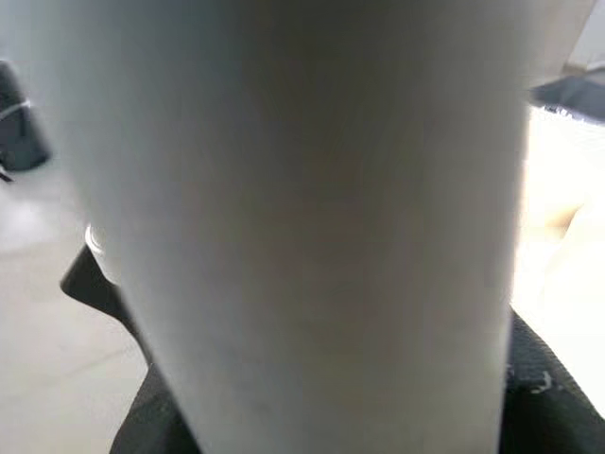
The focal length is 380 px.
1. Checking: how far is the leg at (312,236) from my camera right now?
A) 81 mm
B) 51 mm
B) 51 mm
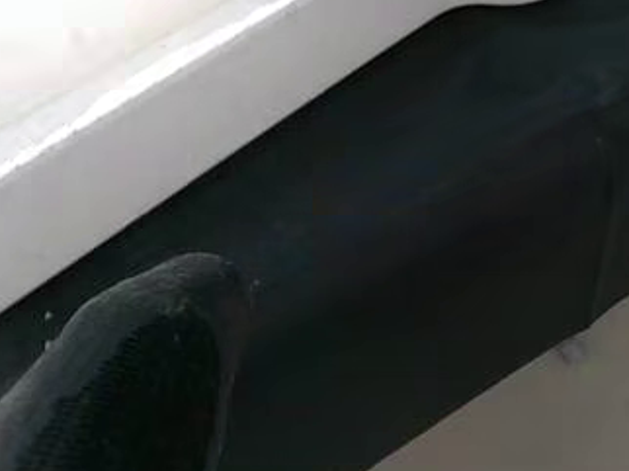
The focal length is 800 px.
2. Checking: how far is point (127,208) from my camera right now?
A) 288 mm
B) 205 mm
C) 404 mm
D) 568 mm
B) 205 mm
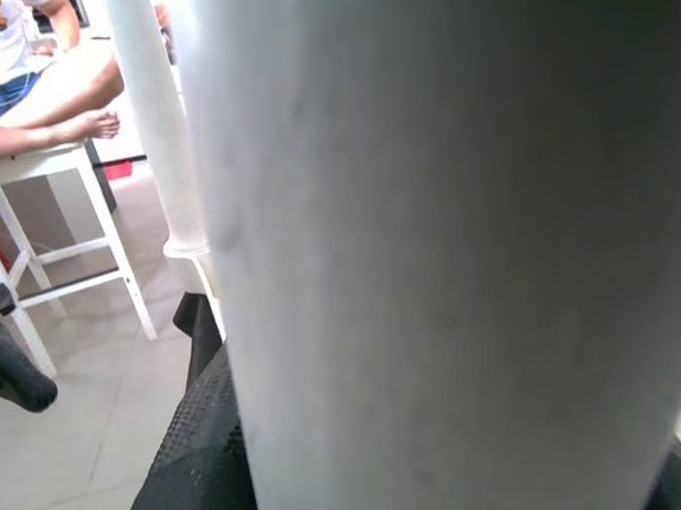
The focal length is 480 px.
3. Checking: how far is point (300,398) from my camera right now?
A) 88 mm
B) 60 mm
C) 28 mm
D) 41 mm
B) 60 mm
